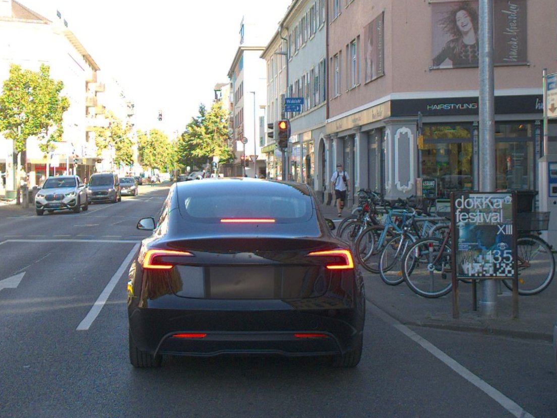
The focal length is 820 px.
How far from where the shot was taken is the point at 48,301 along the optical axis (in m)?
9.59

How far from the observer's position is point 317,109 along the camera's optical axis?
43268 millimetres

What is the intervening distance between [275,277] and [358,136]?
27.5 m

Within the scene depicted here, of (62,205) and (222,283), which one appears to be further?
(62,205)

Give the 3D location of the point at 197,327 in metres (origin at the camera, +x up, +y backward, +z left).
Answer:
(-0.78, -5.71, 0.57)

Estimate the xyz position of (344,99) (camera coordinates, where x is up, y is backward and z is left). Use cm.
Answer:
(457, -3598, -289)

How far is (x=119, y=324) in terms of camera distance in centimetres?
844

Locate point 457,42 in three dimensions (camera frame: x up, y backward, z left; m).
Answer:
(5.22, -27.06, -5.85)

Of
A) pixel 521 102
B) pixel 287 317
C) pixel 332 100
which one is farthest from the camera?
pixel 332 100

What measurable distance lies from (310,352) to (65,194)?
96.9 ft

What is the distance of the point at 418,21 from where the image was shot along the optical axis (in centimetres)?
2735

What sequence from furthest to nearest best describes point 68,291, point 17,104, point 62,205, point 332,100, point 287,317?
1. point 17,104
2. point 332,100
3. point 62,205
4. point 68,291
5. point 287,317

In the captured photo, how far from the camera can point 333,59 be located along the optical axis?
38714 millimetres

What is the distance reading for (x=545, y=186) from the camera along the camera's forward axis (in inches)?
599

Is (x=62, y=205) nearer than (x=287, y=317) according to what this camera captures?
No

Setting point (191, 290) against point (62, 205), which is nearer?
point (191, 290)

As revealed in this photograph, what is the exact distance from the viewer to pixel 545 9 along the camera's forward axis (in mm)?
26384

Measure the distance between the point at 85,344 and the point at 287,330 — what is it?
2453 mm

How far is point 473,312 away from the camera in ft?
29.6

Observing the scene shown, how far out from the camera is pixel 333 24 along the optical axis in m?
38.5

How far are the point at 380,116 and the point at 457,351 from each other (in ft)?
73.0

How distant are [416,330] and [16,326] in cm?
399

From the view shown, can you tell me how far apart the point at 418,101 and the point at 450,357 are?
2108 centimetres
